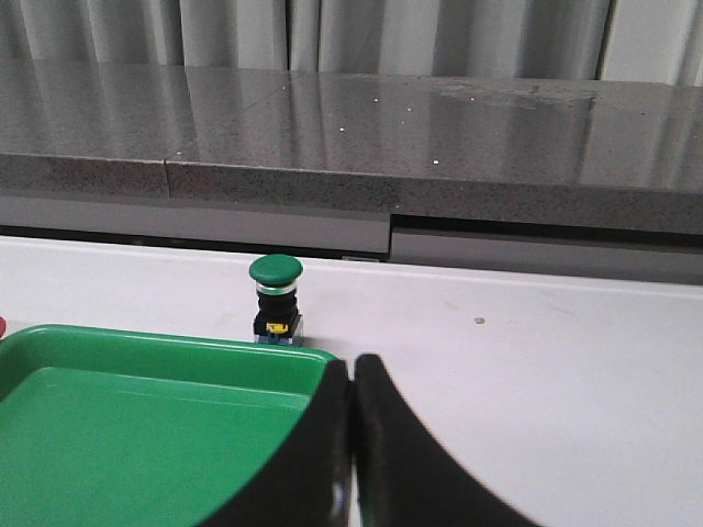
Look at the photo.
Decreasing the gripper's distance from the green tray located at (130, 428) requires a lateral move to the left.
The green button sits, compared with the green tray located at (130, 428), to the right in the photo.
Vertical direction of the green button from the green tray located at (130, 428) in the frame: up
